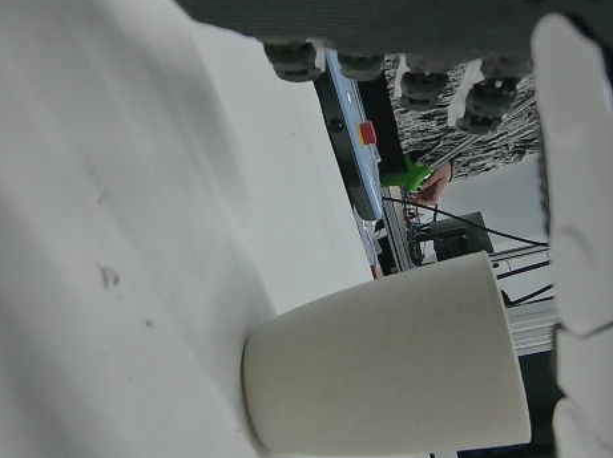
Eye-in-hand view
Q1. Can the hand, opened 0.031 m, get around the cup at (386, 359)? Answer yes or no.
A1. No

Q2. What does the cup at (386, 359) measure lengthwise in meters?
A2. 0.108

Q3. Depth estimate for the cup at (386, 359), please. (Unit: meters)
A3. 0.220

